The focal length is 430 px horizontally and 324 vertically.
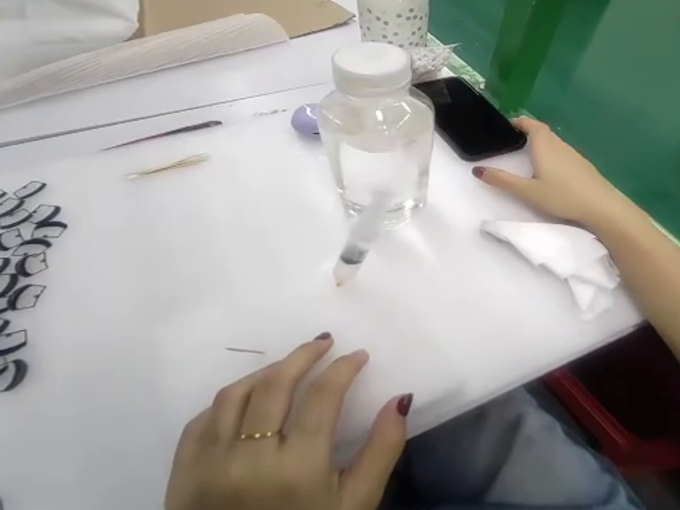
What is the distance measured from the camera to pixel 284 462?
0.21m

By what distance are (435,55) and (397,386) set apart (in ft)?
1.31

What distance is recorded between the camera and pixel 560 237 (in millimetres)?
304

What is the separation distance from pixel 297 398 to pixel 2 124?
1.575 ft

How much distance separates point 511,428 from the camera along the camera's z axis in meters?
0.40

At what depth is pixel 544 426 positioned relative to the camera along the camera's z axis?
409 mm

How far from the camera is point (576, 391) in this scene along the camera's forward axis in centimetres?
81.0

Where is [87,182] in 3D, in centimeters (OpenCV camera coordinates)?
(-21.5, -8.9, 41.3)

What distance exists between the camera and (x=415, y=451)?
436mm

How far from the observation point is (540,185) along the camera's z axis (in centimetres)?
31.2

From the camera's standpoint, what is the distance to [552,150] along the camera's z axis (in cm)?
31.2

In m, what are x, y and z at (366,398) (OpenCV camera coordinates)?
(0.017, 0.101, 0.258)

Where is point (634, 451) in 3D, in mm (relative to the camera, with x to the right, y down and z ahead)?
(549, 479, 801)

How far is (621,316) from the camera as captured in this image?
29.5cm
